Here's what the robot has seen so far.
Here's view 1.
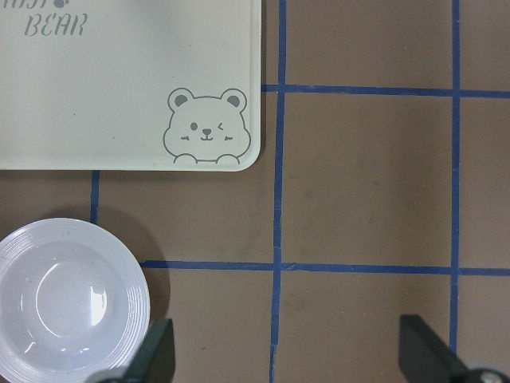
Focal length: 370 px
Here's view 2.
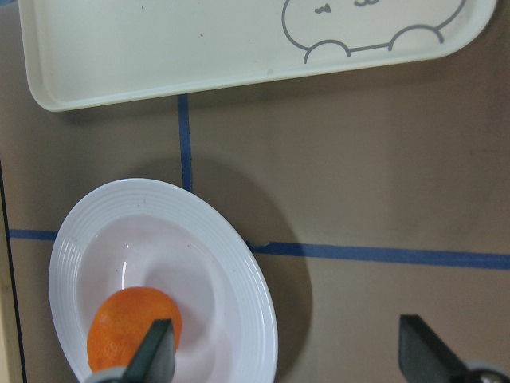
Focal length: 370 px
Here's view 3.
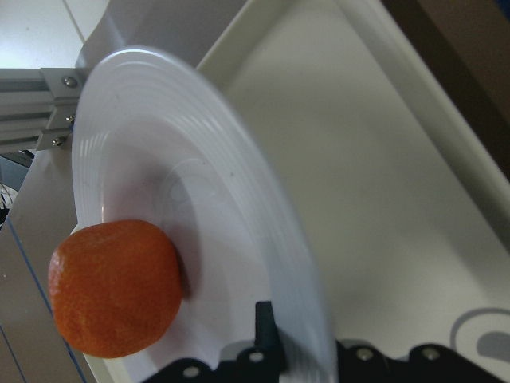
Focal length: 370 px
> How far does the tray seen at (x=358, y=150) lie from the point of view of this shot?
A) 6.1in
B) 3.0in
A
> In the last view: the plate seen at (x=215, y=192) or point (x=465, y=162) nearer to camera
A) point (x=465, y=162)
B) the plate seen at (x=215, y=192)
A
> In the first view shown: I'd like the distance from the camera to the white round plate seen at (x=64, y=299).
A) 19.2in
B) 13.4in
A
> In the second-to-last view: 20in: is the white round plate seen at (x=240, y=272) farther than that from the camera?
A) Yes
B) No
B
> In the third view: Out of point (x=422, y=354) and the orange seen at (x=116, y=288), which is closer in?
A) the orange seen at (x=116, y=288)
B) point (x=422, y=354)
B
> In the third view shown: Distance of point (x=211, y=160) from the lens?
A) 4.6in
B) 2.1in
A
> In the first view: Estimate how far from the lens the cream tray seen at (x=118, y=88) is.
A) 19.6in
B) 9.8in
A
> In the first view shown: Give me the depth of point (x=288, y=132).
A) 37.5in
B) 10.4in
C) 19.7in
C
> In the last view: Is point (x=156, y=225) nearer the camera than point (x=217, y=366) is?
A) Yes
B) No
B
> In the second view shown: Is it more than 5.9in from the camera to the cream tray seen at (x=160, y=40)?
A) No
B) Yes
B
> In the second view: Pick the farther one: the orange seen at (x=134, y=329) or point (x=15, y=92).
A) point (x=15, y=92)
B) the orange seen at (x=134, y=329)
A
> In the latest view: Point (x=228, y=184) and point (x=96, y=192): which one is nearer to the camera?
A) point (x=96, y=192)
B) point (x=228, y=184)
B
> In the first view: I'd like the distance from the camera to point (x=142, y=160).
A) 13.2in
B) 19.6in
B
